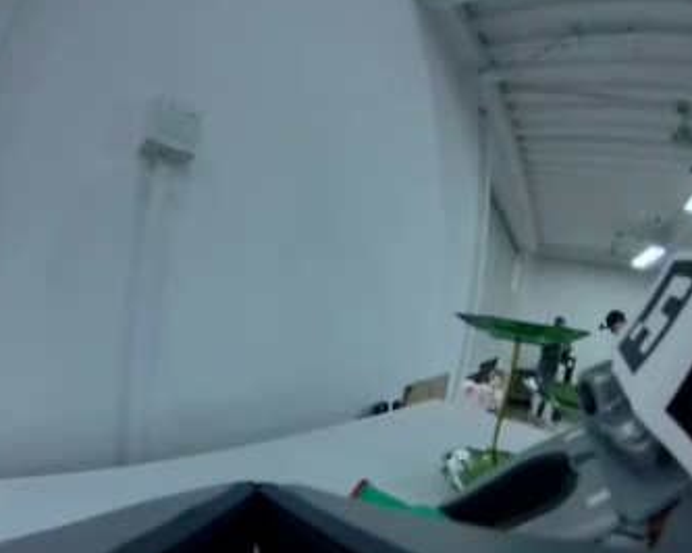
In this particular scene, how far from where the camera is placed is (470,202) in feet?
6.164

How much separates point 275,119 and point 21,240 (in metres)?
0.512

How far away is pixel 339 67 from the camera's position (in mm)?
793

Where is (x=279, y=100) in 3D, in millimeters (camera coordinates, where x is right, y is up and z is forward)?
(-119, 370, 622)

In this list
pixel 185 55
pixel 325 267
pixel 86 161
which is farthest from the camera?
pixel 325 267

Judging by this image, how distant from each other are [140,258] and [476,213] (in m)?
2.007

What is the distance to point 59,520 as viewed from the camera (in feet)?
0.544

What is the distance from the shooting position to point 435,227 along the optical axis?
137.5cm

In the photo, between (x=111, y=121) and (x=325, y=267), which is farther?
(x=325, y=267)

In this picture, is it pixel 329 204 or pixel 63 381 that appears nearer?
pixel 63 381

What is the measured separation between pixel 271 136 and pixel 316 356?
0.507 meters

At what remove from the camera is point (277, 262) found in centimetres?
63.1

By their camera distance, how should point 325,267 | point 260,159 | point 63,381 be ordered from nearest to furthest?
point 63,381, point 260,159, point 325,267

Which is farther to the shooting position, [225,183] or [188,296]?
[225,183]

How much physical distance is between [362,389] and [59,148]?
0.954 meters

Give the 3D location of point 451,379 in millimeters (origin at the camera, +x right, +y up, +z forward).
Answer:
(663, -600, 1887)

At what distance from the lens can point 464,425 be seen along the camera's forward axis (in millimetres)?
777

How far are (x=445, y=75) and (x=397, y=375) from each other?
1458mm

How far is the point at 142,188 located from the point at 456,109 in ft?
5.612

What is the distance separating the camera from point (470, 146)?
1892 mm

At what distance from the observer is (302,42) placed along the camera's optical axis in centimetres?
67.6

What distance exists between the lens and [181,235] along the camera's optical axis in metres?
0.454

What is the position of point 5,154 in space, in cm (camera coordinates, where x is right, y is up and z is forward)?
(-39.5, 17.8, 23.5)
